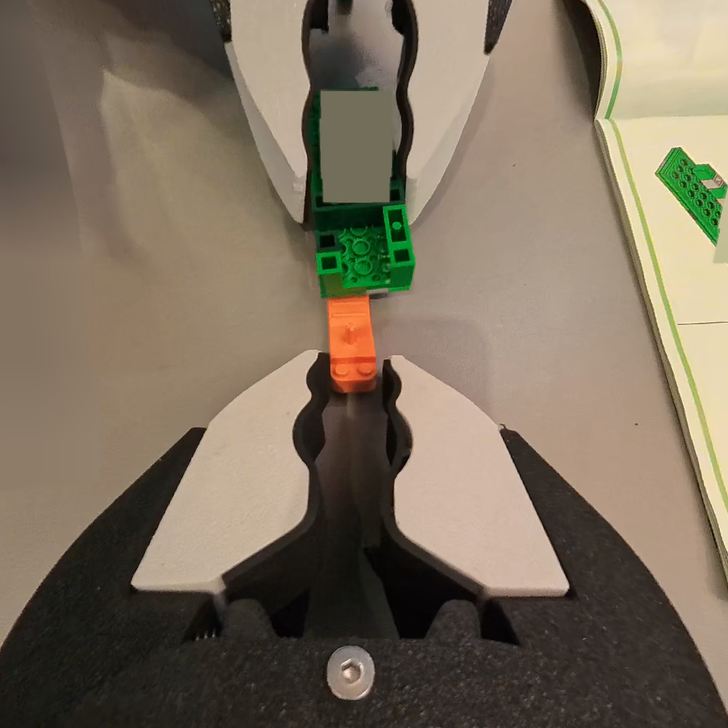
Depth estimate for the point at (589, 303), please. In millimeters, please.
I'd say 166 mm.
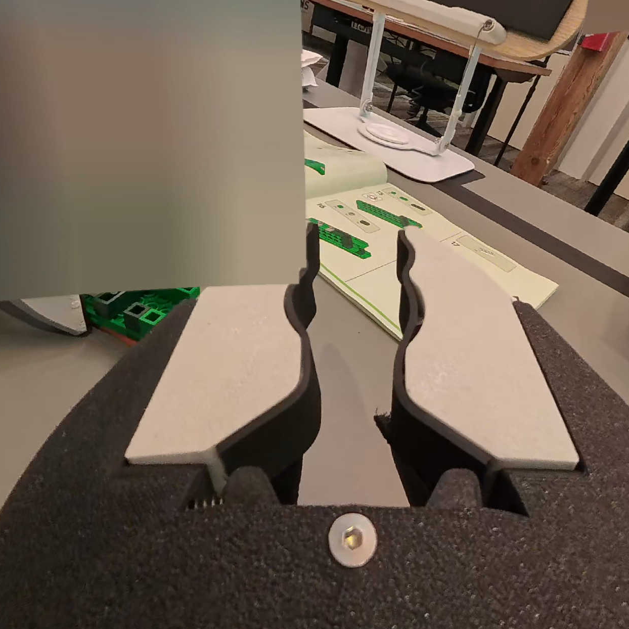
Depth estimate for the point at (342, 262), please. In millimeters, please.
I'd say 288 mm.
